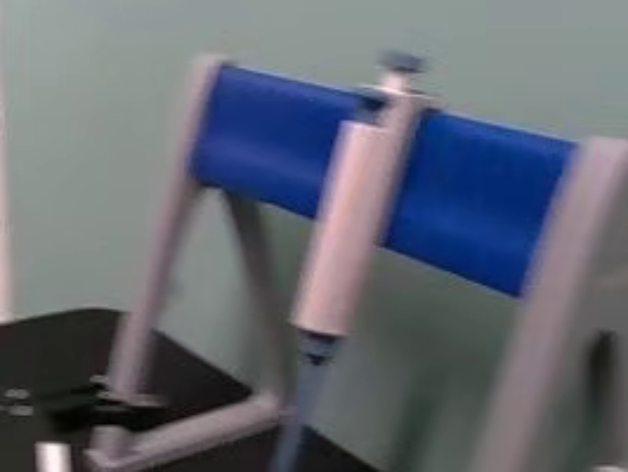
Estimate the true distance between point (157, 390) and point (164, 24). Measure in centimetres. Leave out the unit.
30.2
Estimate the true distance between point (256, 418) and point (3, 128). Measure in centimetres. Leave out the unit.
56.7
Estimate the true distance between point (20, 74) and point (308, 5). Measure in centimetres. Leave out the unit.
48.7
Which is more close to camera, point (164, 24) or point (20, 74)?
point (164, 24)
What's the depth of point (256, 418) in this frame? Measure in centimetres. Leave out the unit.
68.4
